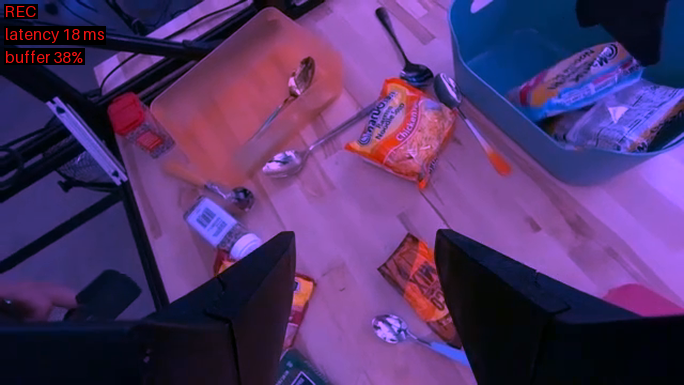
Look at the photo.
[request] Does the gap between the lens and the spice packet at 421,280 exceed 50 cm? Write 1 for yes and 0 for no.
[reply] 0
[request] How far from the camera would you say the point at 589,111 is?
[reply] 38.6 cm
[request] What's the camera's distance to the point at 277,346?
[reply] 8.5 cm
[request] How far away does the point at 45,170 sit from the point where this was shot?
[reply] 61.2 cm
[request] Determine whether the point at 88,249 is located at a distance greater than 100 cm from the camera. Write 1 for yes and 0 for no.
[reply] 1
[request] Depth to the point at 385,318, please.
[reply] 39.4 cm
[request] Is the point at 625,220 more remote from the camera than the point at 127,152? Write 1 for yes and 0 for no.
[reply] 0
